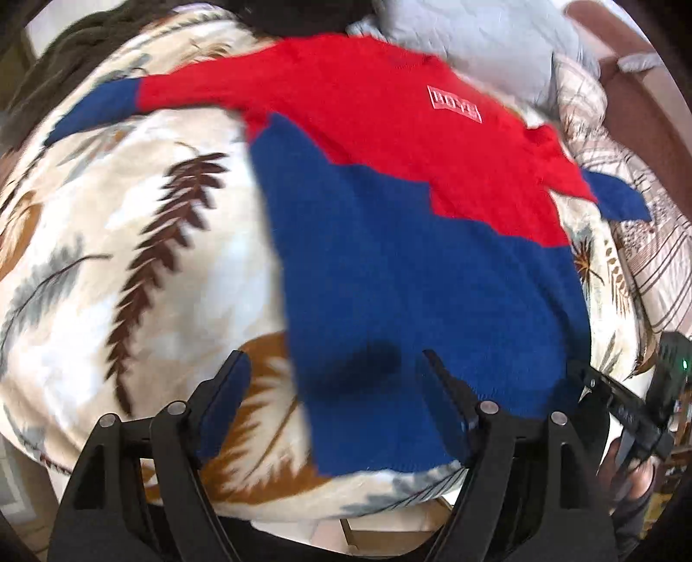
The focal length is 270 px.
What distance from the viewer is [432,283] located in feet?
0.57

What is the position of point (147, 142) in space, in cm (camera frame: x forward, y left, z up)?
(17.6, 17.3, 12.9)

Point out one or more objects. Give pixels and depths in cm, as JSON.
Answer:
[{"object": "leaf-patterned blanket", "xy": [108, 281], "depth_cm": 13.9}]

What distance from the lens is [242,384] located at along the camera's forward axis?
98mm

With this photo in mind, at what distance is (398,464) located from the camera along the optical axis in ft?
0.45

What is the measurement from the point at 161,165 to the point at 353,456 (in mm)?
262

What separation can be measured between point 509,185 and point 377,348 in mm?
251

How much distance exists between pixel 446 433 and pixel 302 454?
0.322 ft

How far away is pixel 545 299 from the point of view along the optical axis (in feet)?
0.61

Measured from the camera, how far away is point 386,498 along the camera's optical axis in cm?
13.7

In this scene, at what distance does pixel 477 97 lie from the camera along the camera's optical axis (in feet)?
0.96

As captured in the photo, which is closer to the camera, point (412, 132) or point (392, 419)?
point (392, 419)

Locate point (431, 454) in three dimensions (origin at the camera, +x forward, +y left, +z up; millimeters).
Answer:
(139, -64, -113)

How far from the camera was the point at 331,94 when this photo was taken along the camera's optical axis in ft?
0.77

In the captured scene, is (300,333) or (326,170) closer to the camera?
(300,333)

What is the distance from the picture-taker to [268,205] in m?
0.18

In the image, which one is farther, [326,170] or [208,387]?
[326,170]

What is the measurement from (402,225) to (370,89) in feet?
0.64
